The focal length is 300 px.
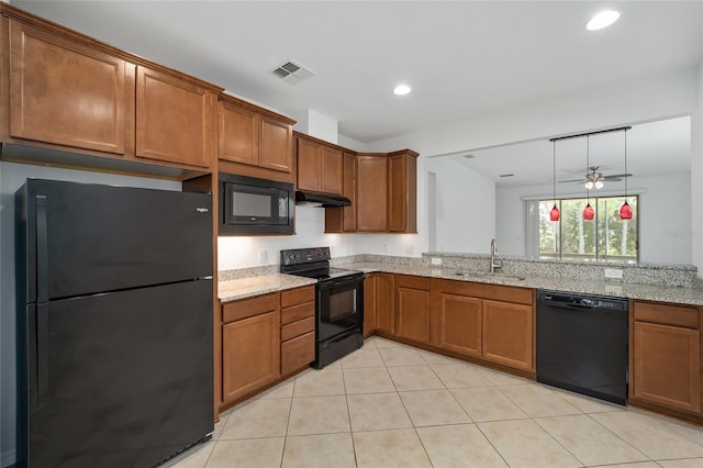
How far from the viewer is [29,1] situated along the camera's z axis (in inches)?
68.7

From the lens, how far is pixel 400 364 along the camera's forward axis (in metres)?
3.20

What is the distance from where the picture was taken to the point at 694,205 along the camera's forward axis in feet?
8.42

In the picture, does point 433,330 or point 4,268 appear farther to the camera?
point 433,330

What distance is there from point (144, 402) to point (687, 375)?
3.64m

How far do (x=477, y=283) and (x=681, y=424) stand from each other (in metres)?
1.68

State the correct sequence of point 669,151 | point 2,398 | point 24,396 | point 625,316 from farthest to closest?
1. point 669,151
2. point 625,316
3. point 2,398
4. point 24,396

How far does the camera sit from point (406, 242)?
427 centimetres

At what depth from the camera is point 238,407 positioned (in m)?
2.43

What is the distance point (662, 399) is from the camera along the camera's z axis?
7.36 feet

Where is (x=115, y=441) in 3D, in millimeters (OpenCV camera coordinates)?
(-1271, 1117, 1613)

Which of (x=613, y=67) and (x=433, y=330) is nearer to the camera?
(x=613, y=67)

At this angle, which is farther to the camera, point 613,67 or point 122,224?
point 613,67

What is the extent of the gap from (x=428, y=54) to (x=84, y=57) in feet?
7.35

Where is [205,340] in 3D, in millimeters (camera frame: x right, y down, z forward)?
(-975, 710, 2004)

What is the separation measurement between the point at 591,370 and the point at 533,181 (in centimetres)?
659

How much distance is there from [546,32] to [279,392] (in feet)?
11.5

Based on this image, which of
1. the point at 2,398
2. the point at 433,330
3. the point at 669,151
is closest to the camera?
the point at 2,398

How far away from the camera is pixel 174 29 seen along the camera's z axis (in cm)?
203

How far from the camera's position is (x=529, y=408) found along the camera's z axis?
241 centimetres

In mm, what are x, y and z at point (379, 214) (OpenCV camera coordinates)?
(384, -264, 4102)

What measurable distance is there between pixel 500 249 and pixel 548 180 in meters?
2.19

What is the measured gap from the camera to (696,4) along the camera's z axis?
183 centimetres
